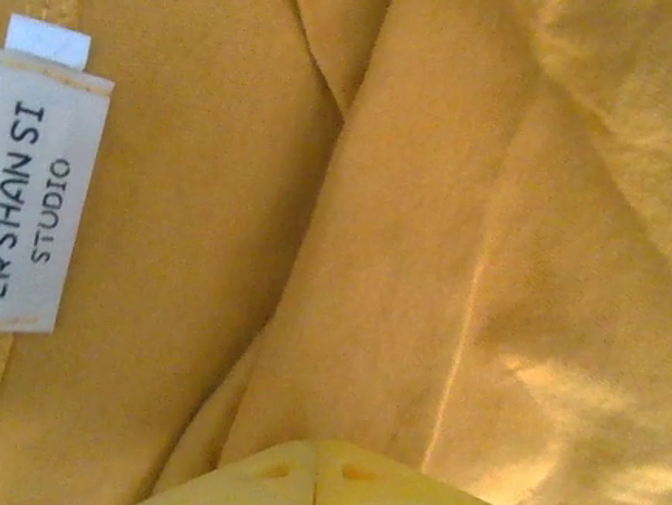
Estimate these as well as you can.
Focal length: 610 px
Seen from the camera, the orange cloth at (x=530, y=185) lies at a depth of 9.8 cm.
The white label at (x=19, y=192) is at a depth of 8.3 cm.
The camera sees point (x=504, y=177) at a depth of 9.7 cm.
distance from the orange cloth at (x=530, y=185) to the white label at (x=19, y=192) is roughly 7.7 cm
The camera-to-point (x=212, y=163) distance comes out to 9.6 cm.
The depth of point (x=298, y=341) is 9.2 cm.
